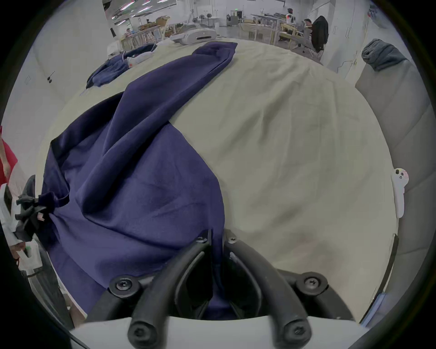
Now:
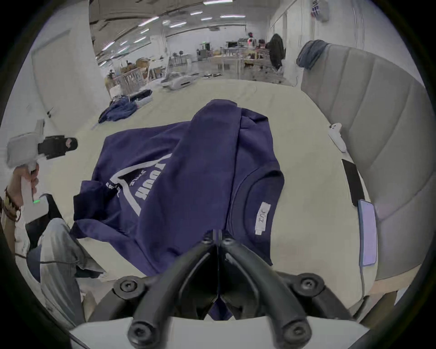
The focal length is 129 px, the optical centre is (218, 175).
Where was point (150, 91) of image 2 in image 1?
[153, 46]
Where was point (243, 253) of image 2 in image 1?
on the gripper
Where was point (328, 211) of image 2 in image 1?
out of view
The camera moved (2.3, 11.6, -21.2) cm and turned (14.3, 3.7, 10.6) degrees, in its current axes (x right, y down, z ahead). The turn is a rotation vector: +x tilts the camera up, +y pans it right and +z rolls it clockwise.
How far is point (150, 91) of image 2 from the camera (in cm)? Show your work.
In image 1: (153, 46)
Lens distortion: too large to triangulate
Depth ≈ 66.8 cm
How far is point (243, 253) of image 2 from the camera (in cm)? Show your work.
In image 1: it moves with the camera, so can't triangulate
Depth ≈ 7.1 cm
